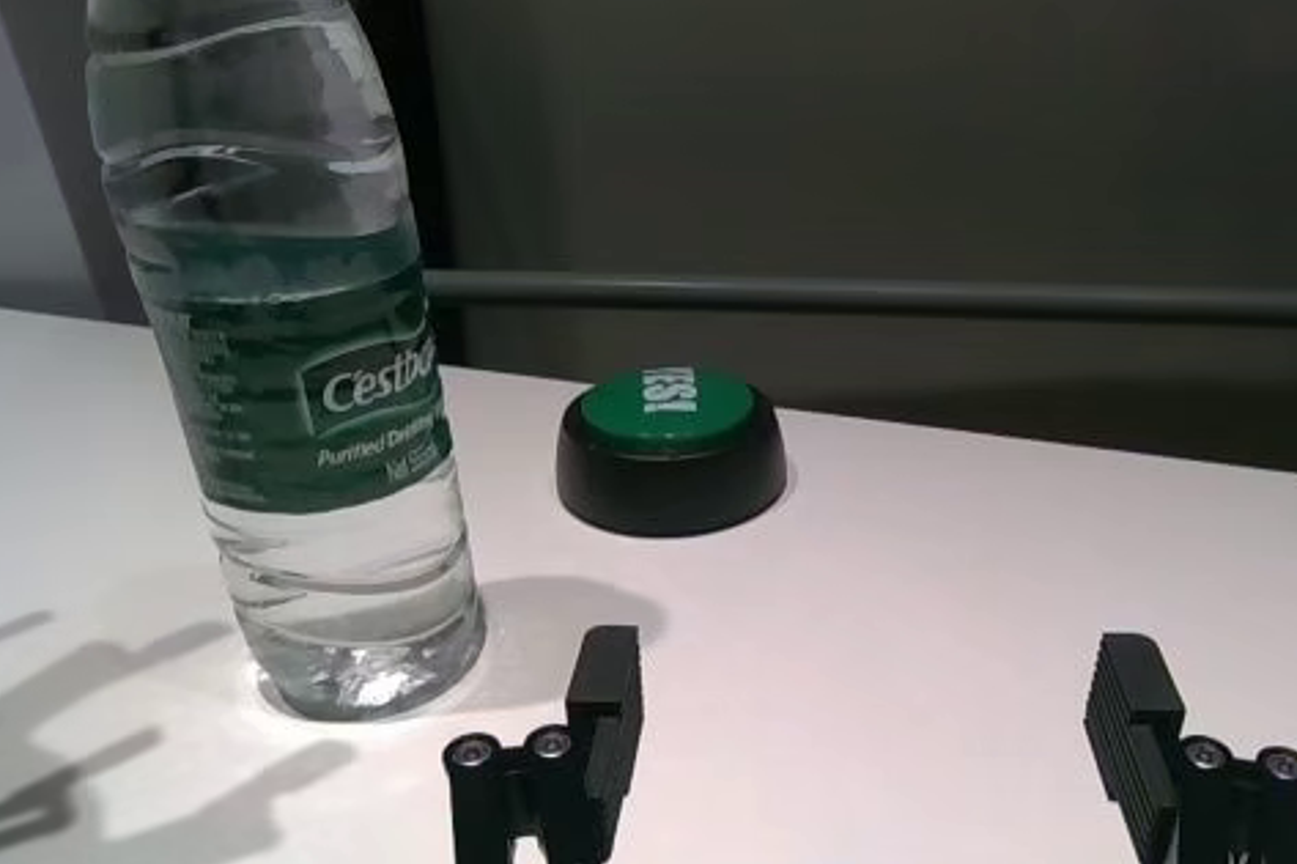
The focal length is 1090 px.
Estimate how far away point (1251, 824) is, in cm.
13.4
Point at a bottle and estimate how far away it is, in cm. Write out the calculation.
Position in the image: (237, 102)
Endpoints: (150, 313), (414, 240)
Apparent size = √((414 − 150)² + (313 − 240)²) = 274 px
True size ≈ 5.7 cm
Distance = focal length × true size / apparent size = 1090 × 5.7 / 274 = 22.7 cm
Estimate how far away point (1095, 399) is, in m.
0.927
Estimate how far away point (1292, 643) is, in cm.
32.0
